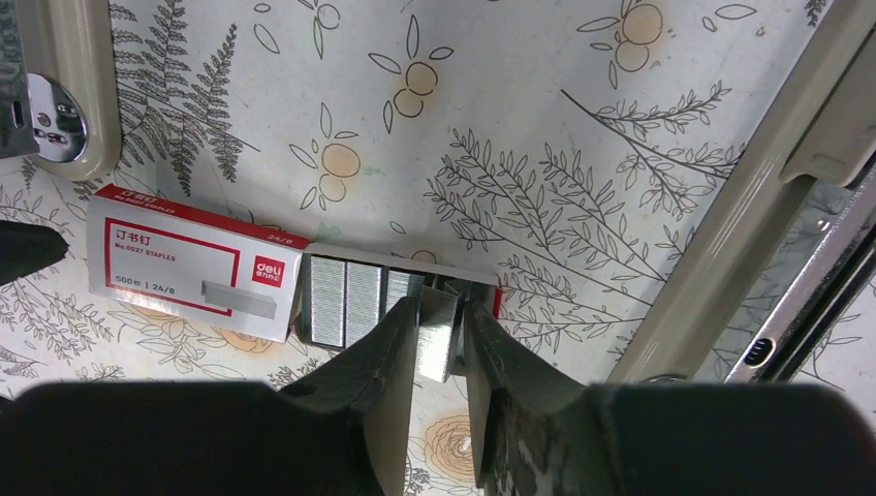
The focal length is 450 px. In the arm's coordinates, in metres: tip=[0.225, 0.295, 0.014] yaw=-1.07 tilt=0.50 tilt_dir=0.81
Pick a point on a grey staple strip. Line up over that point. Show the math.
Grey staple strip: at (226, 297)
Where the gripper would land: (439, 308)
Gap right in the picture ~ -0.073 m
Gap up in the picture ~ 0.001 m
Picture right, in the arm's axes = (cos(yaw), sin(yaw)) = (cos(-1.07), sin(-1.07)) = (0.480, -0.877)
Picture up, in the arm's axes = (-sin(yaw), cos(yaw)) = (0.877, 0.480)
Move = gap right * picture right + gap up * picture up = -0.073 * (0.480, -0.877) + 0.001 * (0.877, 0.480) = (-0.034, 0.065) m
Target = tip + move = (0.225, 0.295) + (-0.034, 0.065) = (0.191, 0.360) m
Distance to move = sqrt((-0.034)**2 + 0.065**2) = 0.073 m
Lined up already (within 0.02 m)? 0.073 >= 0.02, so no
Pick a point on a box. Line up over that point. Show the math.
Box: at (201, 266)
Where the gripper would land: (439, 308)
Gap right in the picture ~ -0.080 m
Gap up in the picture ~ 0.013 m
Picture right, in the arm's axes = (cos(yaw), sin(yaw)) = (cos(-1.07), sin(-1.07)) = (0.480, -0.877)
Picture up, in the arm's axes = (-sin(yaw), cos(yaw)) = (0.877, 0.480)
Move = gap right * picture right + gap up * picture up = -0.080 * (0.480, -0.877) + 0.013 * (0.877, 0.480) = (-0.027, 0.076) m
Target = tip + move = (0.225, 0.295) + (-0.027, 0.076) = (0.198, 0.371) m
Distance to move = sqrt((-0.027)**2 + 0.076**2) = 0.081 m
Lined up already (within 0.02 m)? 0.081 >= 0.02, so no
